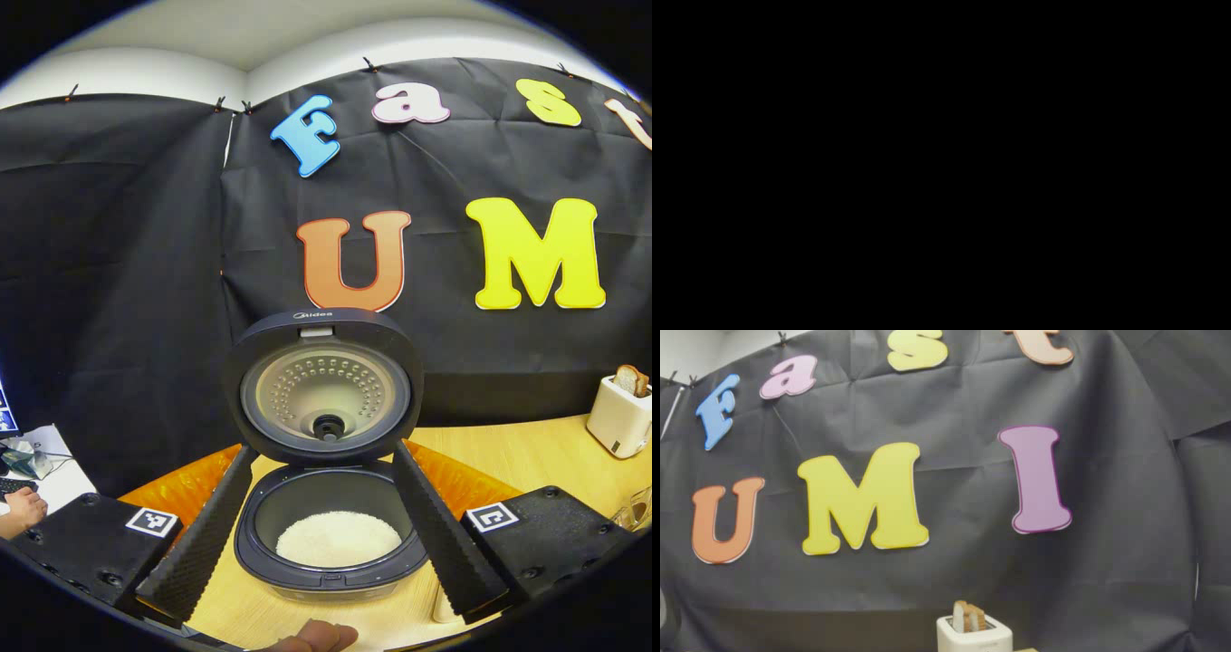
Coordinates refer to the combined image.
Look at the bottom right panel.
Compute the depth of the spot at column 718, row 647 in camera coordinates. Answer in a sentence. The camera is 71.3 cm from the spot at column 718, row 647.
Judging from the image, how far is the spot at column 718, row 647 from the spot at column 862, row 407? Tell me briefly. About 101.4 cm.
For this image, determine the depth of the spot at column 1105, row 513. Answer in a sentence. The camera is 72.0 cm from the spot at column 1105, row 513.
